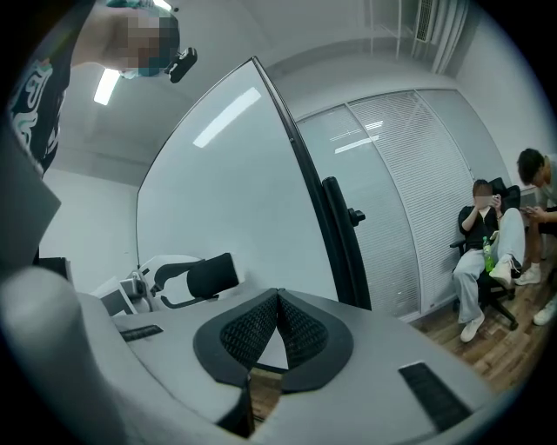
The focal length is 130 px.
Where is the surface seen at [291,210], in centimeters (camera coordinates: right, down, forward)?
(1.9, -1.5, 18.6)

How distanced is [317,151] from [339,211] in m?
1.40

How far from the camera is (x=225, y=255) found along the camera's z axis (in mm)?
184

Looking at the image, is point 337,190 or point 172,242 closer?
point 337,190

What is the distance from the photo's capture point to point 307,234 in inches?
6.85

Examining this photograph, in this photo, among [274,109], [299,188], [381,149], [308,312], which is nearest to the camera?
[308,312]

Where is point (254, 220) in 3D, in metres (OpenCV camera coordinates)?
(-0.039, -0.002, 0.211)

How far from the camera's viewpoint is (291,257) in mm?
181

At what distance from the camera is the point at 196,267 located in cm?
19.0

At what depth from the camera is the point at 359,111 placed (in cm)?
109.9

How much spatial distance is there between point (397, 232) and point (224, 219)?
1.38 m

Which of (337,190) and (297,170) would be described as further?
(297,170)

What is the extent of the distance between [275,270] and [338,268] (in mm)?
91

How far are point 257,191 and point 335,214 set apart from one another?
0.13 m

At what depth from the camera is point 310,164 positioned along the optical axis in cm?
17.7

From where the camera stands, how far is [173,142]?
1.416ft

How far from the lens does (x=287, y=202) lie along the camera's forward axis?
0.19 metres

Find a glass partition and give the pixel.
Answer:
(409, 175)
